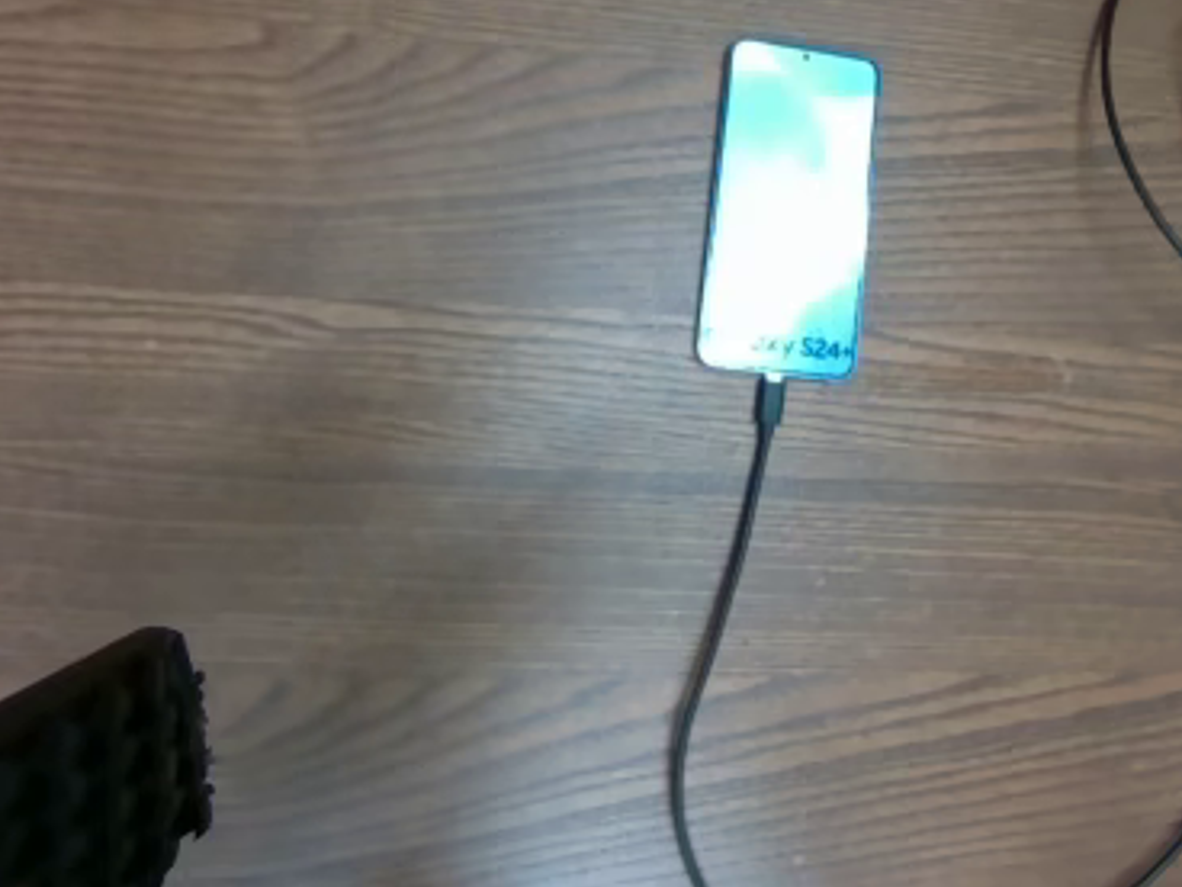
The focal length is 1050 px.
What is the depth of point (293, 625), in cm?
44.1
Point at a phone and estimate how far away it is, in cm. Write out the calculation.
Pixel: (785, 255)
Endpoints: (773, 373), (809, 50)
Apparent span = sqrt((809 - 773)**2 + (373 - 50)**2) = 325 px
Physical span ~ 15.5 cm
Depth = focal length * physical span / apparent span = 1050 * 15.5 / 325 = 50.1 cm
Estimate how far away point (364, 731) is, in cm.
44.2
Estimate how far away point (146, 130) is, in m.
0.449
